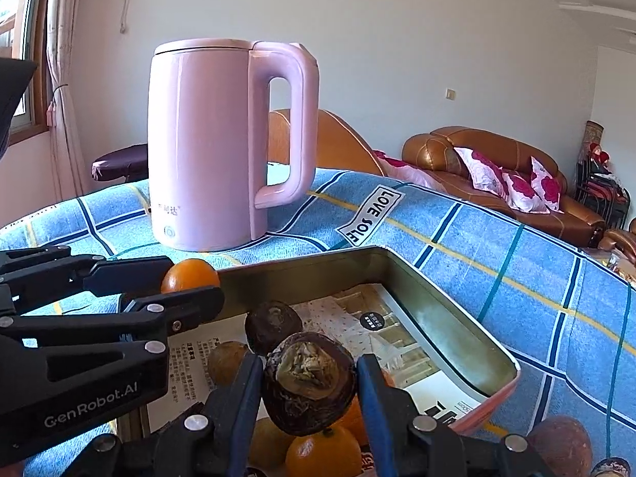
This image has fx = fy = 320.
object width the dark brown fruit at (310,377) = 38 mm
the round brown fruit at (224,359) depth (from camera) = 168 mm
